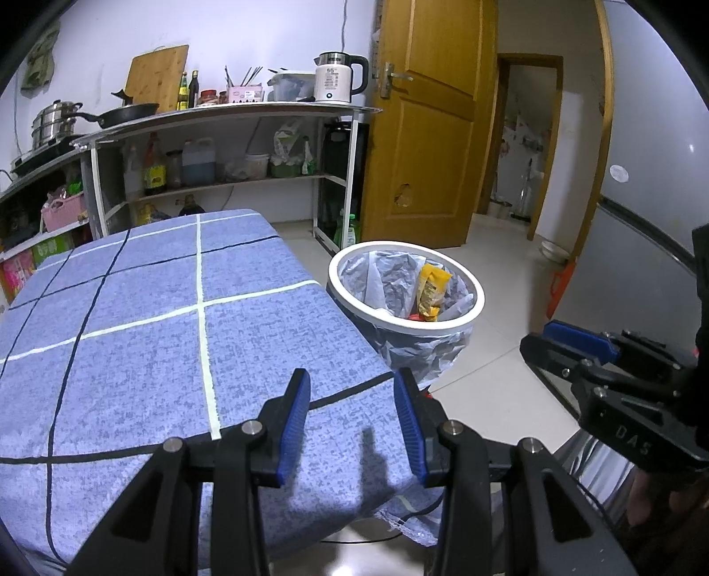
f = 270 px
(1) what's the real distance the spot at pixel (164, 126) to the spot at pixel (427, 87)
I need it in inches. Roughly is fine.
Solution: About 46 inches.
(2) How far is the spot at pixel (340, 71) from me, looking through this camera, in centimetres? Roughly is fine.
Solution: About 72 centimetres.
